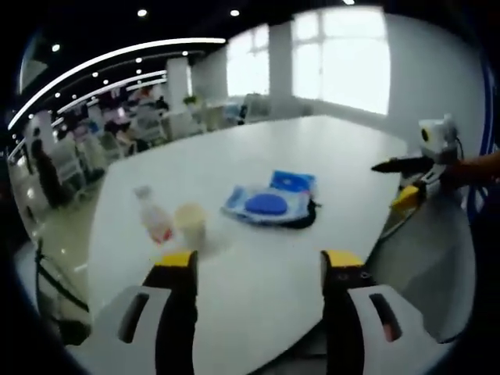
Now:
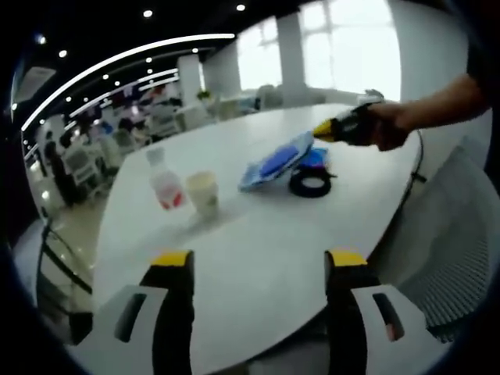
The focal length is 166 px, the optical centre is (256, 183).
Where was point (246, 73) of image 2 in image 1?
[234, 79]
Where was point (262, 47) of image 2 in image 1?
[251, 54]
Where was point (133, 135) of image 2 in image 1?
[119, 139]
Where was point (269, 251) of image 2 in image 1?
[258, 283]
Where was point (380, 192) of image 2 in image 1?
[364, 220]
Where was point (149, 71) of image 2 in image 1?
[138, 71]
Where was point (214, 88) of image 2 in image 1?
[201, 93]
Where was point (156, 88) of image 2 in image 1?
[144, 89]
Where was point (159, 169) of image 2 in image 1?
[149, 203]
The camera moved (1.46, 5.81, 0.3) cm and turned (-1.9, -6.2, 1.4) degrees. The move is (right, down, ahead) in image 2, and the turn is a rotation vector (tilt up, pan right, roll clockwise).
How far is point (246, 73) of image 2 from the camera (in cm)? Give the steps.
Match in image 1: (234, 79)
Lens distortion: too large to triangulate
Estimated depth ~ 381.9 cm
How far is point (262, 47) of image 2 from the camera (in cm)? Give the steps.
Match in image 1: (251, 54)
Lens distortion: too large to triangulate
Estimated depth ~ 297.9 cm
